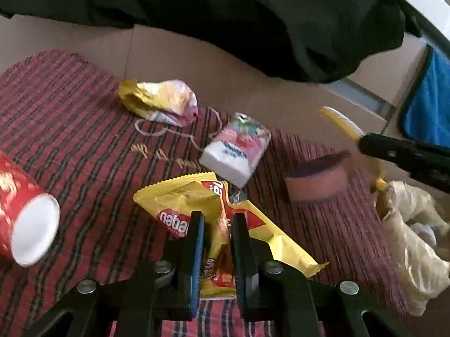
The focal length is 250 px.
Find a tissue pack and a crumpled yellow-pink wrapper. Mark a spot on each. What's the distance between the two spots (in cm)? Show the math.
Tissue pack: pixel (236, 150), depth ≈ 26.6 cm
Crumpled yellow-pink wrapper: pixel (159, 98), depth ≈ 29.9 cm
Gap in the image plane ≈ 11.3 cm
Depth gap = 29.9 − 26.6 = 3.3 cm
Total distance = √(gap in the image plane² + depth gap²) = √(11.3² + 3.3²) = 11.8 cm
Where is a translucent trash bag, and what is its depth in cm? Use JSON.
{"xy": [413, 232], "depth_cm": 26.4}
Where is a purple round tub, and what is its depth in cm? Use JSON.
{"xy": [316, 178], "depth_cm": 23.8}
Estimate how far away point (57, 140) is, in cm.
22.0
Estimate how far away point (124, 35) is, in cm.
32.5
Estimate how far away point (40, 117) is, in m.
0.234
